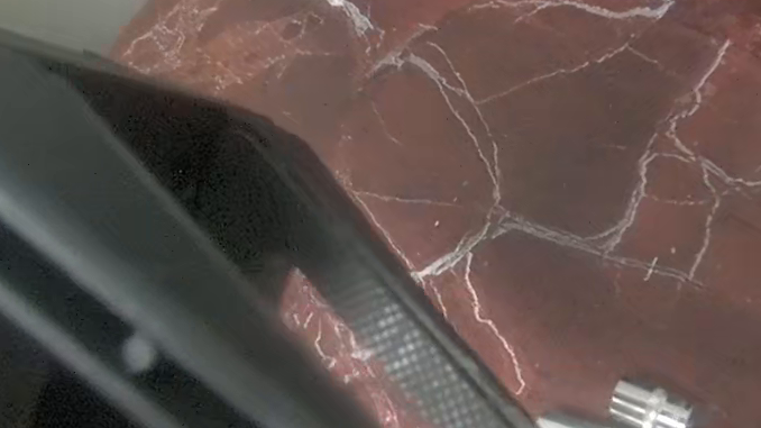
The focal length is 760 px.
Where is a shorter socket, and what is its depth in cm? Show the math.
Location: (647, 411)
Opposite edges: (611, 401), (692, 424)
Span in pixels = √((692 - 611)² + (424 - 401)²) = 84 px
Actual span ≈ 2.7 cm
Depth = focal length × actual span / span in pixels = 760 × 2.7 / 84 = 24.4 cm
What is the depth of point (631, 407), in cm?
25.7
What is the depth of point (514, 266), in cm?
30.1
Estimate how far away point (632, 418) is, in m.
0.256
